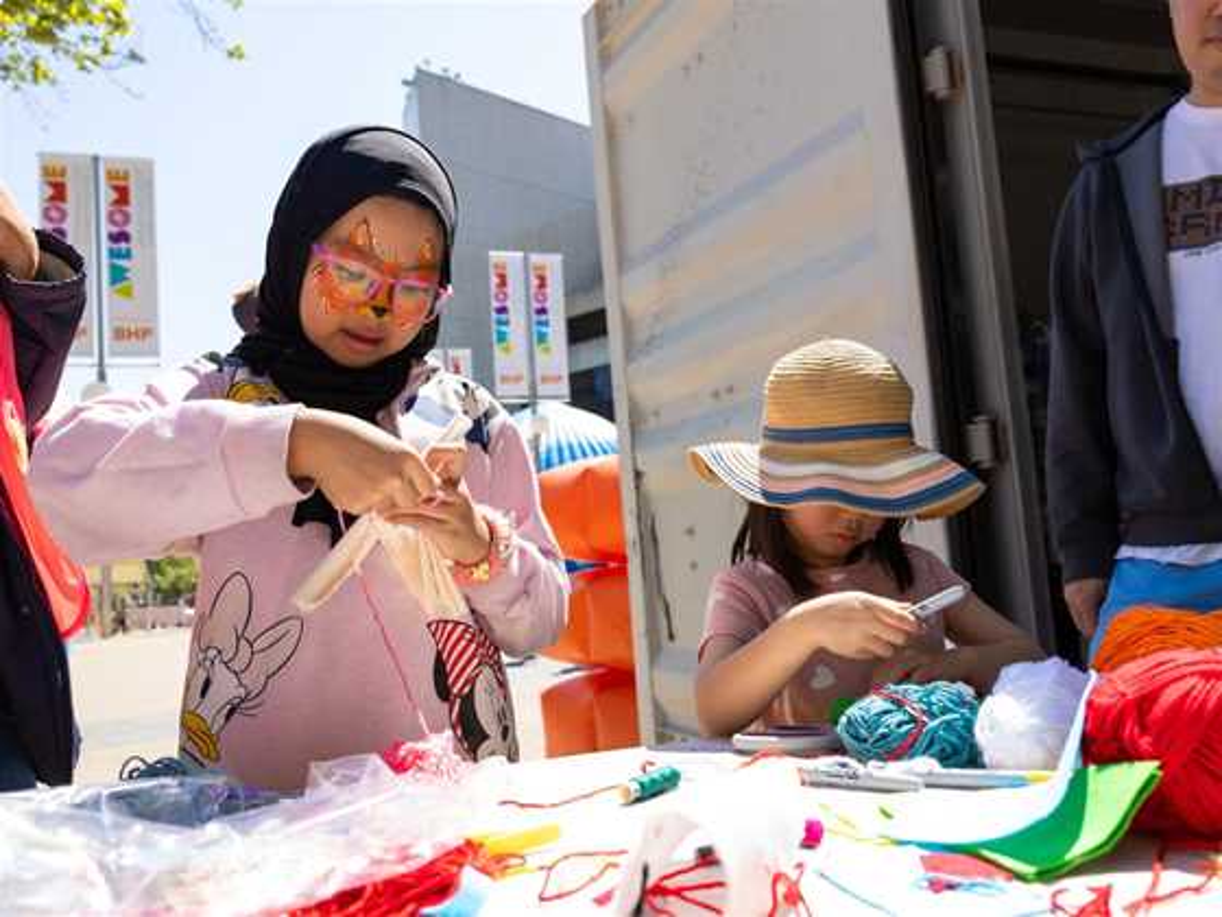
1. depth of point column 324, row 730
Answer in meters. Reply in plain English.
The distance from the camera to point column 324, row 730 is 1.73 meters.
2. What's the camera's distance to the yarn ball at column 913, row 723 (meters)? Reply in plain English.
Along the camera's viewing axis, the yarn ball at column 913, row 723 is 1.65 meters out.
3. From the viewpoint of this shot, is the white yarn ball at column 1028, row 715 under 0.84 meters away?
no
4. Estimate the camera's range to the straw hat with stripes. Answer in meters. Reply in plain English.
Along the camera's viewing axis, the straw hat with stripes is 2.03 meters out.
5. From the camera, how far is the green paper at column 1076, row 822 (meters)? Reply in plain English.
The green paper at column 1076, row 822 lies at roughly 1.31 meters from the camera.
